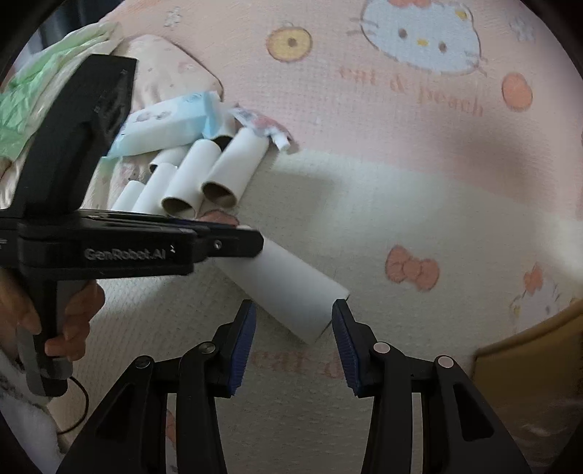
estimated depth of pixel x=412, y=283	7 in.
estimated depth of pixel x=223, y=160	9 in.
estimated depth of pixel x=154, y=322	7 in.
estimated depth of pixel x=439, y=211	8 in.
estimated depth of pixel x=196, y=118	9 in.
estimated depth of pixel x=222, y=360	3 in.
